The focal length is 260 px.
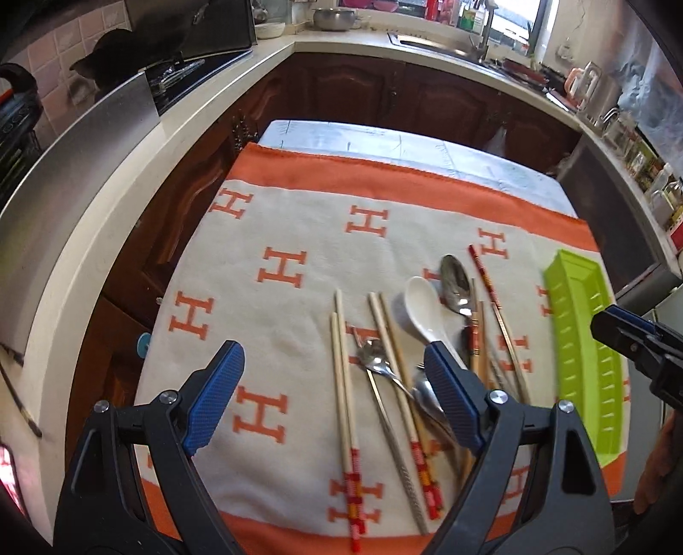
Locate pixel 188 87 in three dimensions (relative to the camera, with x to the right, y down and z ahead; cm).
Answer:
(-27.6, -34.0, 34.8)

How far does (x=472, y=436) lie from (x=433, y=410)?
0.543ft

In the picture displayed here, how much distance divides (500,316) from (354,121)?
793 mm

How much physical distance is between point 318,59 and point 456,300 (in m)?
0.790

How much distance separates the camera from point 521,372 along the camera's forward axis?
222mm

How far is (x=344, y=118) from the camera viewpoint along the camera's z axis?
799 mm

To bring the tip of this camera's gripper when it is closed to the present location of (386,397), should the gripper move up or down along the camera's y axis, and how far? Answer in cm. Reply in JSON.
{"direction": "down", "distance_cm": 8.1}

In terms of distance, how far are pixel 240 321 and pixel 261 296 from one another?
0.111ft

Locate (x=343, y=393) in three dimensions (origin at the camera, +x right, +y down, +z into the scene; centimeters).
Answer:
(0.8, 11.0, 21.3)

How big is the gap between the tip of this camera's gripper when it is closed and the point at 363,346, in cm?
11.8

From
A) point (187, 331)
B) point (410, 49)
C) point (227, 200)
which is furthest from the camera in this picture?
point (410, 49)

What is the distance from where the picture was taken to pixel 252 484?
0.534 ft

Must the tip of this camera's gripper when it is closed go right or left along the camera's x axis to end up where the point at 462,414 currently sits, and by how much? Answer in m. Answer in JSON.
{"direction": "right", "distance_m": 0.045}

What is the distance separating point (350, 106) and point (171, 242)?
73.3 cm

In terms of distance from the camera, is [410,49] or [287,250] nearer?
[287,250]

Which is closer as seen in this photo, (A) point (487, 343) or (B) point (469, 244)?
(A) point (487, 343)

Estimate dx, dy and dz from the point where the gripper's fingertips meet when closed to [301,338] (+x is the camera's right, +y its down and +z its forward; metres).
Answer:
(-0.031, 0.031, 0.109)

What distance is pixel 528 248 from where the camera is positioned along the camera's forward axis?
315 millimetres

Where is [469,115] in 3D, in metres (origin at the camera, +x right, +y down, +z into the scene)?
(0.464, -0.529, 0.709)

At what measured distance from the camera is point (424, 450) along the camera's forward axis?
18.6 centimetres

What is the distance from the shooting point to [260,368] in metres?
0.222

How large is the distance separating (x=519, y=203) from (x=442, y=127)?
55.7 cm

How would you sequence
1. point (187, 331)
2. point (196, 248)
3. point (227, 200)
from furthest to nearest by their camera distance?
point (227, 200) > point (196, 248) > point (187, 331)

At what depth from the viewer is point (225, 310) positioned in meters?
0.248

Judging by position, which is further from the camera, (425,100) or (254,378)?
(425,100)

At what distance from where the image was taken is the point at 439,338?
242mm

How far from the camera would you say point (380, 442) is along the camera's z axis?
0.628ft
